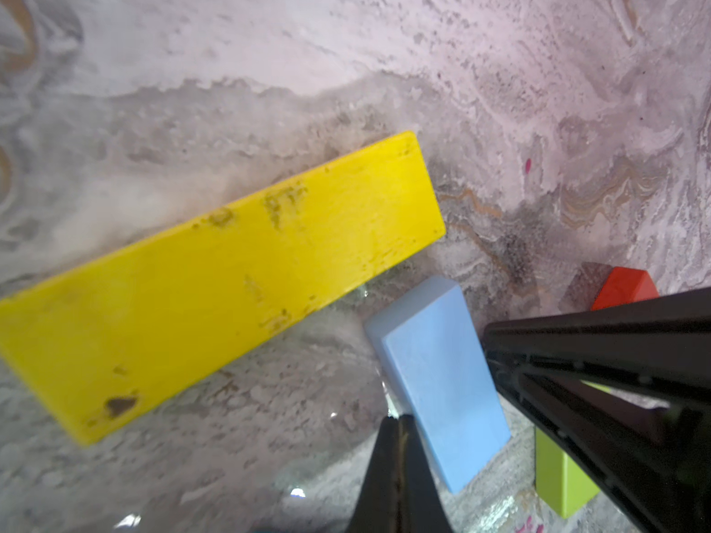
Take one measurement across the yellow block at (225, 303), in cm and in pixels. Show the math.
True size ~ 2.8 cm
Opposite edges: (190, 221), (246, 351)
Size in the image = sqrt((246 - 190)**2 + (351 - 221)**2) = 142 px
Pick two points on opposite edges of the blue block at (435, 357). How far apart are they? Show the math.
True size ~ 6.2 cm
Opposite edges: (405, 294), (486, 464)
Size in the image = sqrt((486 - 405)**2 + (464 - 294)**2) = 188 px
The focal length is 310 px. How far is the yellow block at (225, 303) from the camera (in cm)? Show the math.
Distance from the camera = focal length * true size / size in the image = 310 * 2.8 / 142 = 6.1 cm
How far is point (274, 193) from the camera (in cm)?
6.6
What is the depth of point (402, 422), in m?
0.088
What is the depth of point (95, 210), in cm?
6.4
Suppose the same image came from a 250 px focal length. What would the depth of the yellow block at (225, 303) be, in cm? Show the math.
Distance from the camera = focal length * true size / size in the image = 250 * 2.8 / 142 = 4.9 cm
